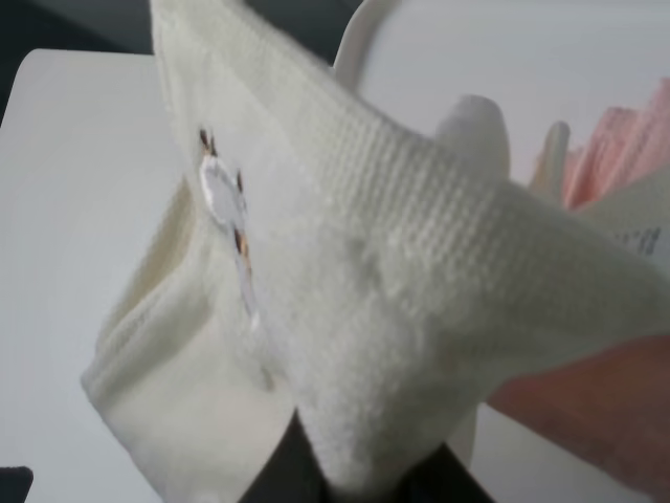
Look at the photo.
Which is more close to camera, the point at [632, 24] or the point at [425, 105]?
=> the point at [632, 24]
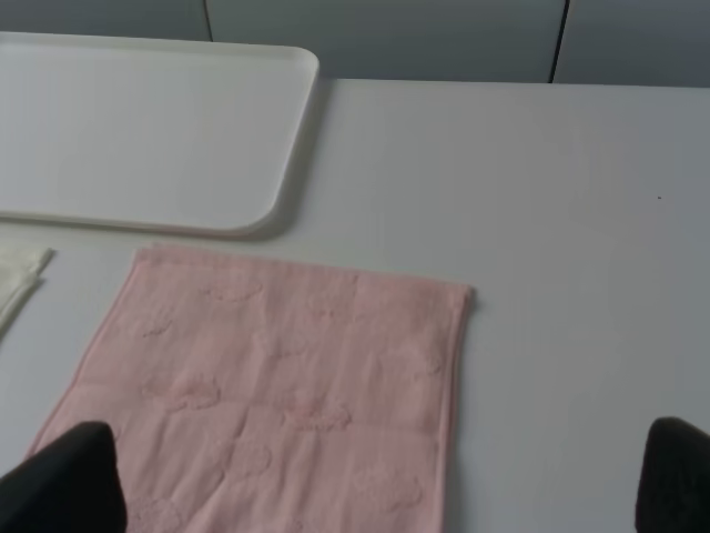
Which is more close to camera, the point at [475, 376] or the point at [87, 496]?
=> the point at [87, 496]
